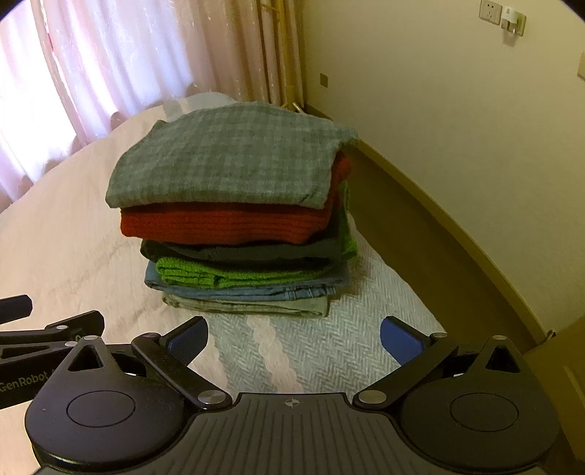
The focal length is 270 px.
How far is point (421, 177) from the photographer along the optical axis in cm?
116.1

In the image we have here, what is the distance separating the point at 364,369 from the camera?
1.185 feet

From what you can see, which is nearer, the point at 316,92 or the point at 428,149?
the point at 428,149

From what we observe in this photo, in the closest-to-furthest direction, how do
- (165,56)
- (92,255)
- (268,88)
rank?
1. (92,255)
2. (165,56)
3. (268,88)

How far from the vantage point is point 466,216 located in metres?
1.032

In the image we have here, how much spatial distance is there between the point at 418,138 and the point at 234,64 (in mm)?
999

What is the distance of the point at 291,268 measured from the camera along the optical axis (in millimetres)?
348

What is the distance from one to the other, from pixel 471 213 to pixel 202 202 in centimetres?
117.3

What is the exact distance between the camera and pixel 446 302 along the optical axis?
1.060 metres

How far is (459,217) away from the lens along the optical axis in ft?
3.527

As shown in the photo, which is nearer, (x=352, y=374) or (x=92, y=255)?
(x=352, y=374)

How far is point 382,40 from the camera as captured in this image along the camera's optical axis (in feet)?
2.741

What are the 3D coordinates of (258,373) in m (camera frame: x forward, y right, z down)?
(0.376, -0.043, 0.186)

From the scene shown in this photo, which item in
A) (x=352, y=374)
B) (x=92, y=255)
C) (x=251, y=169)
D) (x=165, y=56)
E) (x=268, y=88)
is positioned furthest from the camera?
(x=268, y=88)

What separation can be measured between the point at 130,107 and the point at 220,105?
0.647 metres

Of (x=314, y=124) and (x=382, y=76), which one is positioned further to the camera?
(x=382, y=76)

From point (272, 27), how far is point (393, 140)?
889mm

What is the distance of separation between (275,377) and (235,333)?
0.326 ft

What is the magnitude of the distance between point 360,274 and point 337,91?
48.58 inches

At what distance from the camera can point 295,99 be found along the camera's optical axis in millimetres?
1447

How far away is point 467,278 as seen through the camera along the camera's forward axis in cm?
110.0

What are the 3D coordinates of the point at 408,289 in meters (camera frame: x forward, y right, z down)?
(0.428, 0.209, 0.069)

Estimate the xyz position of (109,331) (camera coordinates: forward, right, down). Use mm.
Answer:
(429, -351, 161)
